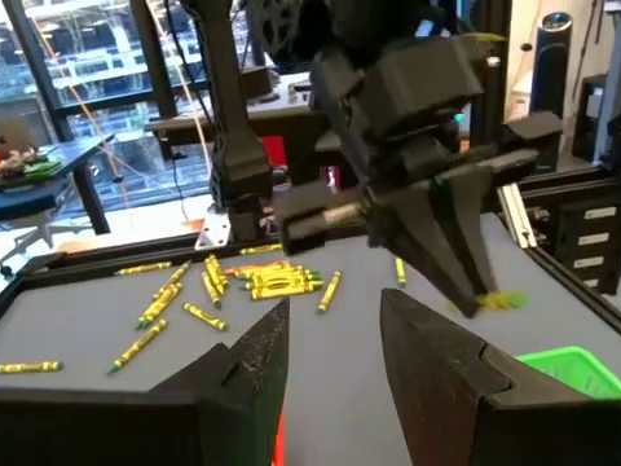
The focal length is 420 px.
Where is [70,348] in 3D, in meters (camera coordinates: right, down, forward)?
(-0.290, 0.140, 0.485)

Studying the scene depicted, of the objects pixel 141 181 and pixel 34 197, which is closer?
pixel 34 197

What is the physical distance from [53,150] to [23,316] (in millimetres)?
1924

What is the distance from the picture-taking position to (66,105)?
10.063 feet

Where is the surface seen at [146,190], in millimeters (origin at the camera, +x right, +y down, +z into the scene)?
(-1277, -327, 3193)

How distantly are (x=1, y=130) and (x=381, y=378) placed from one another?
7.762ft

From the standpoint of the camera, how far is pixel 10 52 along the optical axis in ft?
9.444

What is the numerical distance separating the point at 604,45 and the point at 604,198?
2.984 meters

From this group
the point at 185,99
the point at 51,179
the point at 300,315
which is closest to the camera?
the point at 300,315

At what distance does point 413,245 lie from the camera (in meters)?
0.252

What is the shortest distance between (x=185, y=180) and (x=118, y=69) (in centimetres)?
94.9

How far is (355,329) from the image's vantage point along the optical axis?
456mm

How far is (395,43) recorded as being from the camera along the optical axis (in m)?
0.252

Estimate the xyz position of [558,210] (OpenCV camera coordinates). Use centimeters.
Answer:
(37.9, -3.5, 66.1)

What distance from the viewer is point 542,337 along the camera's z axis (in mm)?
415

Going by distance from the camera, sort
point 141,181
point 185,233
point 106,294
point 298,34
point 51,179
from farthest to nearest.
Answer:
1. point 141,181
2. point 51,179
3. point 185,233
4. point 106,294
5. point 298,34

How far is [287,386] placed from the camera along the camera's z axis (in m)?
0.396

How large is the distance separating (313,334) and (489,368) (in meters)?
0.403

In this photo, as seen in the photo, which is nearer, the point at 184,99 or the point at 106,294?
the point at 106,294

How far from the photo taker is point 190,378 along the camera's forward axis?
2.39 inches

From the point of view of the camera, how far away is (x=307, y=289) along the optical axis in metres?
0.528

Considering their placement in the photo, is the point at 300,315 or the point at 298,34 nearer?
the point at 298,34

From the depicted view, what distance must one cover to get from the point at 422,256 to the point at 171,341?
0.338 metres
